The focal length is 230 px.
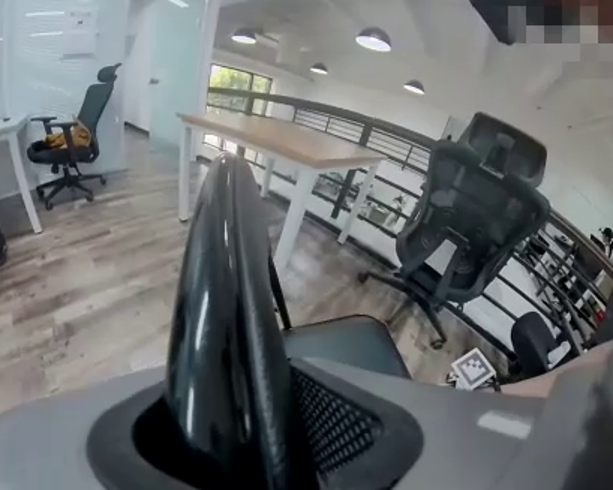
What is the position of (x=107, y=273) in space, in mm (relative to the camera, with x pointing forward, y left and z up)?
(941, 1084, -161)

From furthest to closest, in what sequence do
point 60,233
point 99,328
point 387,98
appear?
point 387,98 > point 60,233 > point 99,328

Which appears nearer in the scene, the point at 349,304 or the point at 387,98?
the point at 349,304

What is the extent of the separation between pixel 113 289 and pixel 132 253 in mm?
309

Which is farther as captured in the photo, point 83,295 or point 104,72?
point 104,72

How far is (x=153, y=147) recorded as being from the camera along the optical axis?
2.88 meters

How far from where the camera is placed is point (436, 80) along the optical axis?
5.15 metres

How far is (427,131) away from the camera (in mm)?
6121

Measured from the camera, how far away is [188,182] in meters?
1.39

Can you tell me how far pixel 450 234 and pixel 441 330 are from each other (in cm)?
65.8

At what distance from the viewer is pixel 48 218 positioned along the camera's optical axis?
3.414 feet

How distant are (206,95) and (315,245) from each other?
237.8 cm

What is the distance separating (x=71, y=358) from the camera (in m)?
0.55

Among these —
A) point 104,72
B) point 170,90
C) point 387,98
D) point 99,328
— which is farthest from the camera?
point 387,98

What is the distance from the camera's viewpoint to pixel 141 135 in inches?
131.17

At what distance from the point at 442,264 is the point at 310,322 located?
702 millimetres

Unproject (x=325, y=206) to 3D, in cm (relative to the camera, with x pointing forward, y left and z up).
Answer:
(226.1, -19.7, 38.4)

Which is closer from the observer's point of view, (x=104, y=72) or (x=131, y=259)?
(x=131, y=259)

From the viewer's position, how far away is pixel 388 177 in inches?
74.99

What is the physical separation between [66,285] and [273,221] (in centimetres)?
157.4

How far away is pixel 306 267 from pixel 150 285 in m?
0.98

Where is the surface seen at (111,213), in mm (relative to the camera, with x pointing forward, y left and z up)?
(1348, 1496, 260)

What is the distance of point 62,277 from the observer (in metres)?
0.78
